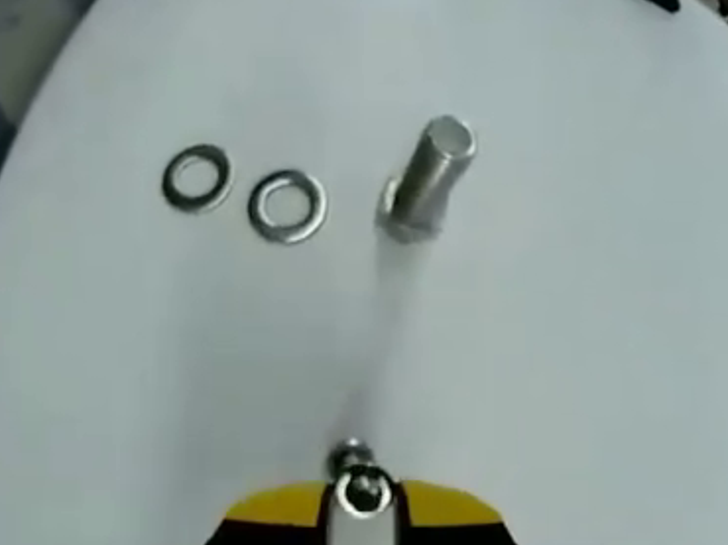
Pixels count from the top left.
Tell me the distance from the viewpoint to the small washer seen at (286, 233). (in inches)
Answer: 7.1 in
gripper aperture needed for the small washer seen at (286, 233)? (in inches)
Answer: 1.4 in
